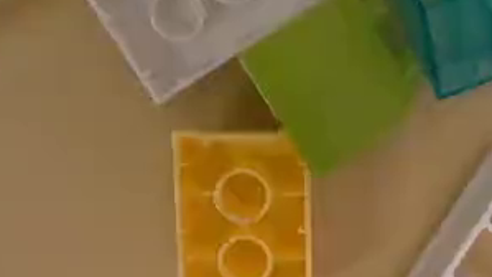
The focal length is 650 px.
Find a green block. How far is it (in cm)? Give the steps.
Position in the image: (328, 83)
Endpoints: (301, 15), (380, 137)
Apparent span = sqrt((380 - 301)**2 + (137 - 15)**2) = 145 px
Physical span ~ 3.2 cm
Depth = focal length * physical span / apparent span = 650 * 3.2 / 145 = 14.3 cm
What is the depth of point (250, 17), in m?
0.15
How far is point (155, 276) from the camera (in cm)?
18.2
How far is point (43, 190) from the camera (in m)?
0.18
